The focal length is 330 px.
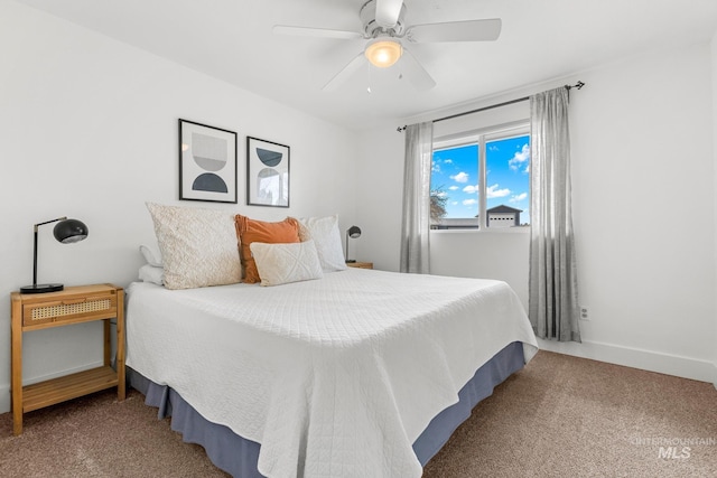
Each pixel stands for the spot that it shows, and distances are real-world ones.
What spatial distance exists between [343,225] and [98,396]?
2833 mm

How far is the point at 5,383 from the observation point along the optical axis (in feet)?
6.17

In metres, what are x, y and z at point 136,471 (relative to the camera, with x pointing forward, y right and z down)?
(1.38, -0.94, 0.98)

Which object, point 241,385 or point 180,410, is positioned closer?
point 241,385

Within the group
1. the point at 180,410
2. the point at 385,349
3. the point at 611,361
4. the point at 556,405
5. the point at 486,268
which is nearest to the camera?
the point at 385,349

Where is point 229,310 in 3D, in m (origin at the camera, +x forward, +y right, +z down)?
(1.48, -0.59, 0.32)

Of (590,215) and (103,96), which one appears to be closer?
(103,96)

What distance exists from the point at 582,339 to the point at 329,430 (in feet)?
8.86

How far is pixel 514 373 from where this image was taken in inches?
94.3

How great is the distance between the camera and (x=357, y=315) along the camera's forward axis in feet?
4.63

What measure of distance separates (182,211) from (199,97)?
117 centimetres

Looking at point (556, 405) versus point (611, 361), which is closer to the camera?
point (556, 405)

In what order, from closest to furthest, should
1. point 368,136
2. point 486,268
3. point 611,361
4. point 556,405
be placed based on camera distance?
point 556,405 < point 611,361 < point 486,268 < point 368,136

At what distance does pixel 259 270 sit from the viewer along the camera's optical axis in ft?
7.36

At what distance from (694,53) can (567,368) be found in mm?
2467

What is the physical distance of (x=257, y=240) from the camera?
8.01 ft

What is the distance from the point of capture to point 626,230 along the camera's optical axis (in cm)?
257

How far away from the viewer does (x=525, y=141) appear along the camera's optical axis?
315 centimetres

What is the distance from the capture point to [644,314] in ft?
8.23

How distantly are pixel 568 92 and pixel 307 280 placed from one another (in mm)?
2706

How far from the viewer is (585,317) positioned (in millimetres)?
2746

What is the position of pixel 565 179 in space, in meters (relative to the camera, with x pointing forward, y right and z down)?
(2.74, 1.74, -0.50)

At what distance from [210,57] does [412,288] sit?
7.61 feet
